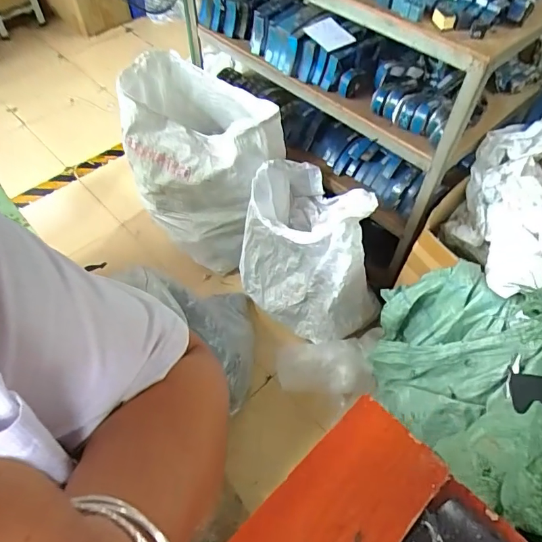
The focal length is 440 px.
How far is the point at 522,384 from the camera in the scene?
603 millimetres

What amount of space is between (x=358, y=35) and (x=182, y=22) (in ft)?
4.308

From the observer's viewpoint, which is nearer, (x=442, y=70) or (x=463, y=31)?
(x=463, y=31)

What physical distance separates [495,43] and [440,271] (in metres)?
0.532

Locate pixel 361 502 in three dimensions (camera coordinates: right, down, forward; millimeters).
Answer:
(86, 222, 417)

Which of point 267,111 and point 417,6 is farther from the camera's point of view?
point 267,111

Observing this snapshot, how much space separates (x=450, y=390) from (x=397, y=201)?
612 mm

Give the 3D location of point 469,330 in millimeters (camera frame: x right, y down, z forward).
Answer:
(498, 150, 1092)

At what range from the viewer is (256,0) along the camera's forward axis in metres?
1.288

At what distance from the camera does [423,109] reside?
3.684ft

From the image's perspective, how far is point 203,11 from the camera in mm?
1336

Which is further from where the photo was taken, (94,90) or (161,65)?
(94,90)

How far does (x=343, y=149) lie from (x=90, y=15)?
1619 mm

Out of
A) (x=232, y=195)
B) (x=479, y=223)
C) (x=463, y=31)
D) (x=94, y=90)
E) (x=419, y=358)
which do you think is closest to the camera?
(x=463, y=31)

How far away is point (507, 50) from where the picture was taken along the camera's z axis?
943 millimetres

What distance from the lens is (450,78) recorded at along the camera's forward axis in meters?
1.239

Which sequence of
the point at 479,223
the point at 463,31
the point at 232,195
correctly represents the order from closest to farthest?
the point at 463,31 < the point at 479,223 < the point at 232,195

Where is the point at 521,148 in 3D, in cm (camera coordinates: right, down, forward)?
(68.4, -33.5, 118.8)

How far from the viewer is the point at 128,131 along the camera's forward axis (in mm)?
1415

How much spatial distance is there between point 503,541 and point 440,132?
995 millimetres

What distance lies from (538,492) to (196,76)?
1.455 m

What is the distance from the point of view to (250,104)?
1430 millimetres

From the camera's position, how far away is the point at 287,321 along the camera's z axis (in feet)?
5.194
